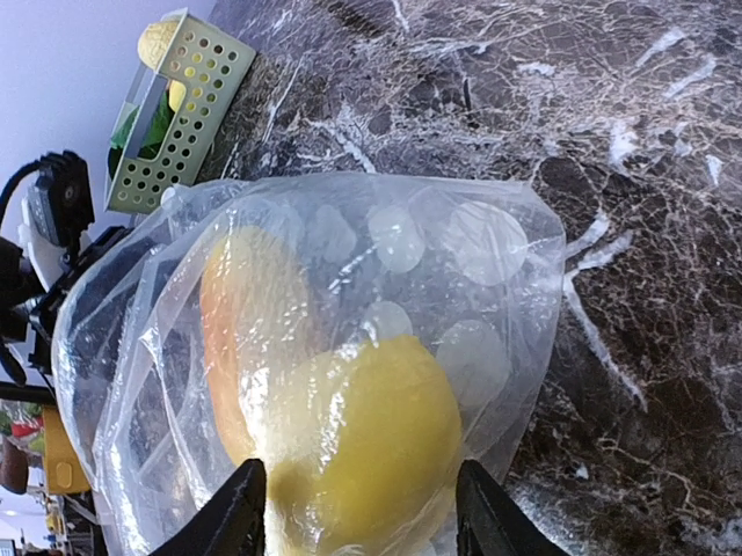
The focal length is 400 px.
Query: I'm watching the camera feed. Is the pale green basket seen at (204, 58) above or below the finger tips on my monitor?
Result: above
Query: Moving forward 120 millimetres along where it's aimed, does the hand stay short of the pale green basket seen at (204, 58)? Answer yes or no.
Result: yes
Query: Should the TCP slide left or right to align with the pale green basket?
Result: left
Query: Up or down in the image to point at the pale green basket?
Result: up
